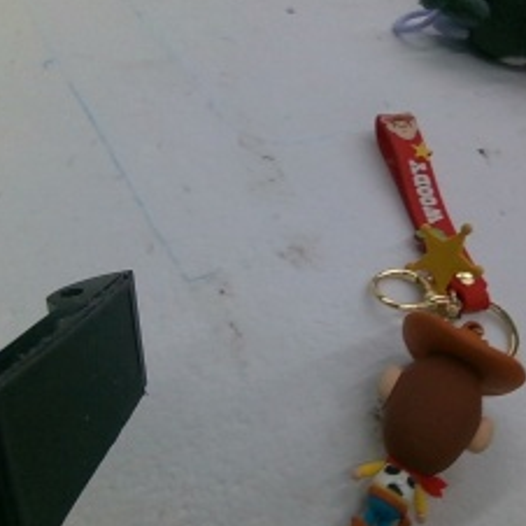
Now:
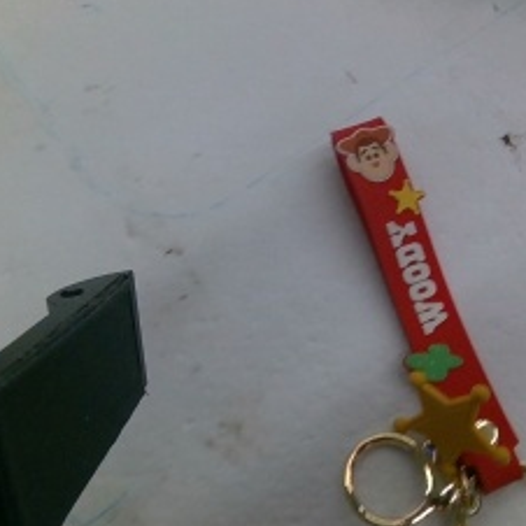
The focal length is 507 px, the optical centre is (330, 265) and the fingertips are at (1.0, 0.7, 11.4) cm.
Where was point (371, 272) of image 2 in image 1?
[394, 192]
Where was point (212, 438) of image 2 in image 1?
[283, 253]
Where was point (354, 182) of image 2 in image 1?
[390, 137]
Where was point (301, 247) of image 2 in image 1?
[350, 173]
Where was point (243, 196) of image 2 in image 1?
[315, 142]
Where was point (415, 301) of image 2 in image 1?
[423, 205]
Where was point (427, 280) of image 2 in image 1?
[431, 196]
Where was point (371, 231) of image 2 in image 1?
[398, 165]
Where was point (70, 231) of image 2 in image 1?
[202, 135]
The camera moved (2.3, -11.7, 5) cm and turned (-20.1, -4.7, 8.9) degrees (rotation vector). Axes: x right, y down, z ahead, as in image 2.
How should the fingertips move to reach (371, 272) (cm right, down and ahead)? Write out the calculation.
In image 1: (394, 192)
Lens distortion: small
Without the rotation = (394, 192) rotated by (20.1, 4.7, -8.9) degrees = (419, -24)
Shift in y = -24 - 272 = -296 px
Pixels from centre = -24 - 265 = -289 px
Depth = (focal length * move down - pixels from centre * move ahead) / shift = (507 * (-11.7) - (-289) * 5) / (-296) = (-5931.9 - (-1445)) / (-296) = -4486.9 / (-296) = 15.2 cm
Right of the camera = (x - centre x) * depth / focal length = (371 - 330) * 15.2 / 507 = 1.2 cm
Down from the camera = (y - centre y) * depth / focal length = (272 - 265) * 15.2 / 507 = 0.2 cm
From the fingertips = (right, down, depth) - fingertips = (1.2, 0.2, 15.2) - (1.0, 0.7, 11.4) = (0.2, -0.5, 3.8) cm
If I closed now, would that point be between the fingertips? no
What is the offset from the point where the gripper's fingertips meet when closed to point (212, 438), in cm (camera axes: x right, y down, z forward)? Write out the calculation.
In image 1: (283, 253)
Lens distortion: small
Without the rotation = (283, 253) rotated by (20.1, 4.7, -8.9) degrees = (307, 72)
Shift in y = 72 - 438 = -366 px
Pixels from centre = 72 - 265 = -193 px
Depth = (focal length * move down - pixels from centre * move ahead) / shift = (507 * (-11.7) - (-193) * 5) / (-366) = (-5931.9 - (-965)) / (-366) = -4966.9 / (-366) = 13.6 cm
Right of the camera = (x - centre x) * depth / focal length = (212 - 330) * 13.6 / 507 = -3.2 cm
Down from the camera = (y - centre y) * depth / focal length = (438 - 265) * 13.6 / 507 = 4.6 cm
From the fingertips = (right, down, depth) - fingertips = (-3.2, 4.6, 13.6) - (1.0, 0.7, 11.4) = (-4.2, 3.9, 2.2) cm
If I closed now, would that point be between the fingertips? no
